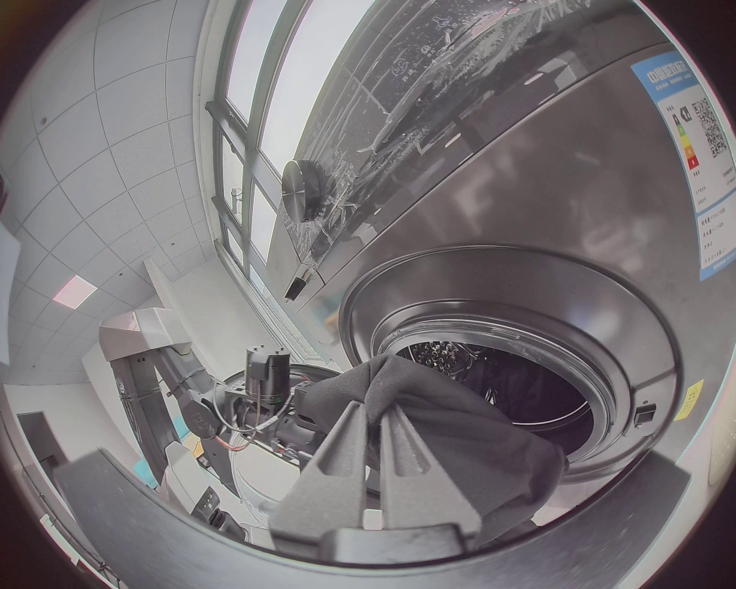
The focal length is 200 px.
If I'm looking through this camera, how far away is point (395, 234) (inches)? Depth: 5.6 inches.
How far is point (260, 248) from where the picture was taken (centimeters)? Its depth is about 224.7 centimeters.
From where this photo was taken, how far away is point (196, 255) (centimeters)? That's 280.3 centimeters.
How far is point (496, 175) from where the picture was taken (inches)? About 3.1 inches from the camera.
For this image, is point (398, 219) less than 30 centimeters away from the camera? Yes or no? yes
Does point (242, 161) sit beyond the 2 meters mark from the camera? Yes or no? no
